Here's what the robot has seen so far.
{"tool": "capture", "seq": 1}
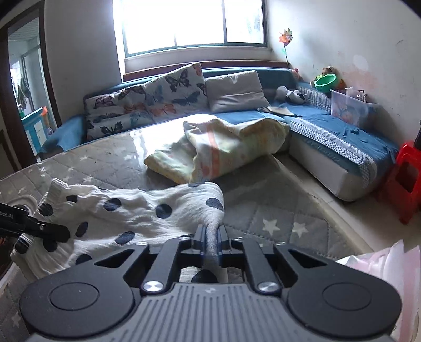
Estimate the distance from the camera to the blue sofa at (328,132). 119.6cm
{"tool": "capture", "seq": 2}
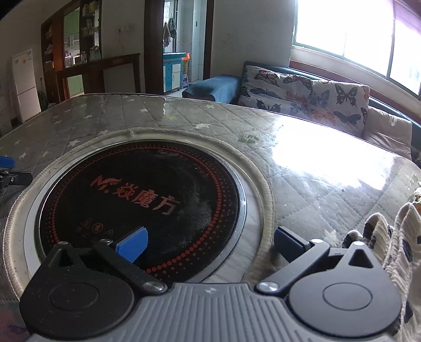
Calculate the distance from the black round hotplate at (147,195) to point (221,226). 8.2cm
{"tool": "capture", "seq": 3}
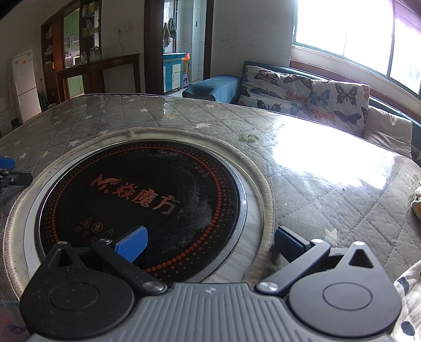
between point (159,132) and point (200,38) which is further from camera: Point (200,38)
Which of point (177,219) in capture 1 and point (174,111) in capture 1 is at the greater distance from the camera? Point (174,111) in capture 1
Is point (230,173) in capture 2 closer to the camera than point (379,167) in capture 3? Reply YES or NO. YES
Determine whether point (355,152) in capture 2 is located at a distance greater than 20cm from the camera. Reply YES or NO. YES
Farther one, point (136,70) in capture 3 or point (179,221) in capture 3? Point (136,70) in capture 3
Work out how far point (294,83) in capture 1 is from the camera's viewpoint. 202.6cm
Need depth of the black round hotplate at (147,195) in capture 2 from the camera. 18.9cm
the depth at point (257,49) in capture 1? 235.3cm
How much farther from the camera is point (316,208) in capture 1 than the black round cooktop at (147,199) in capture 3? 5.0cm
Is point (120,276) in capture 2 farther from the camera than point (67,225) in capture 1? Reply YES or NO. NO
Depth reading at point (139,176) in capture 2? 21.0cm
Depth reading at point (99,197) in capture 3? 18.0cm
